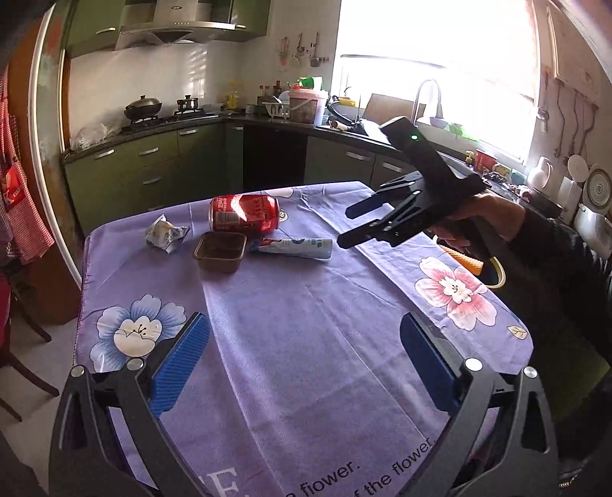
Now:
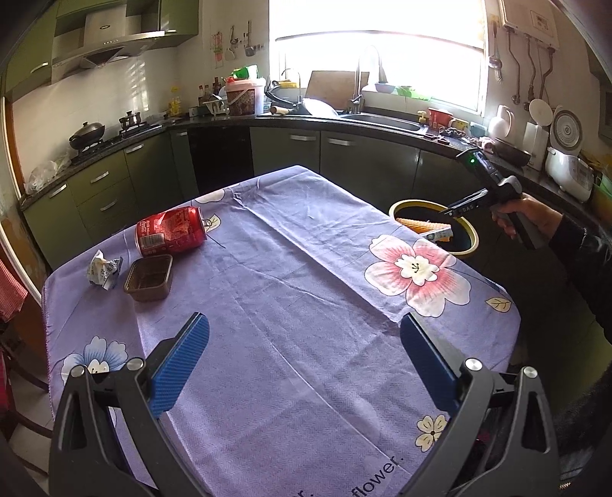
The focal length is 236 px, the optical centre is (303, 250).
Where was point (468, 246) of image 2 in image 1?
[496, 282]
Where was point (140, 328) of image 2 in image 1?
[206, 295]
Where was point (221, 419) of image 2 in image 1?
[284, 389]
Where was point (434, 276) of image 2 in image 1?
[469, 298]
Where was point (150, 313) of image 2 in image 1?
[216, 283]
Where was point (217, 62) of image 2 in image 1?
[280, 66]
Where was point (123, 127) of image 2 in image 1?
[179, 108]
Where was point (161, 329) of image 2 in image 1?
[228, 300]
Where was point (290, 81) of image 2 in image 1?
[349, 99]
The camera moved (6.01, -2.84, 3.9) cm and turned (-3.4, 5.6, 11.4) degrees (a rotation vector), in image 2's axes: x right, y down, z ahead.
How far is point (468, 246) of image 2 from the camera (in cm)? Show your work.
Match in image 1: (496, 282)
Lens distortion: too large to triangulate
Depth by eye ≈ 45.0 cm
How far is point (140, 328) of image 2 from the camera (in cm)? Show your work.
Match in image 1: (206, 295)
Lens distortion: too large to triangulate
Depth by eye ≈ 22.2 cm
